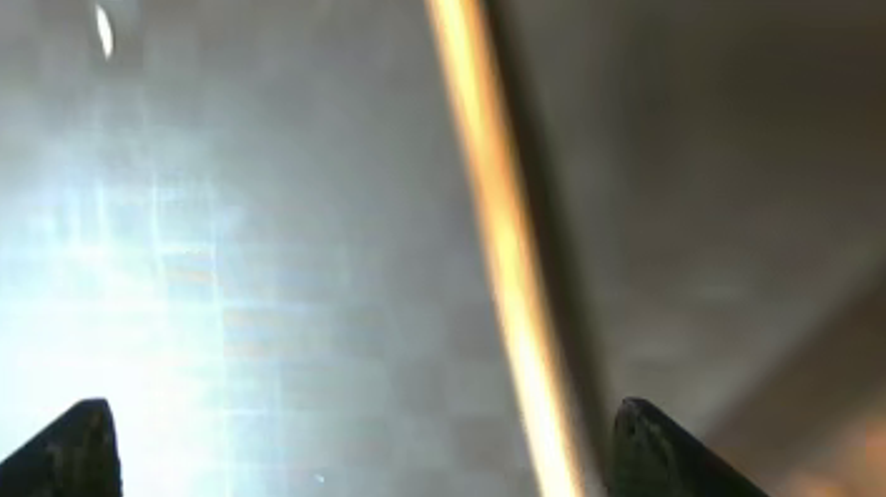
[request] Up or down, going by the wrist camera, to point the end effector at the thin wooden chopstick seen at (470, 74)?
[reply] up
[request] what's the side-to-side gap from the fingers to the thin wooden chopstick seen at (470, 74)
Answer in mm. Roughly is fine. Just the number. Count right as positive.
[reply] 19
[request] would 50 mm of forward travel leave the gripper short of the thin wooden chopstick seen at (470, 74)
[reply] yep
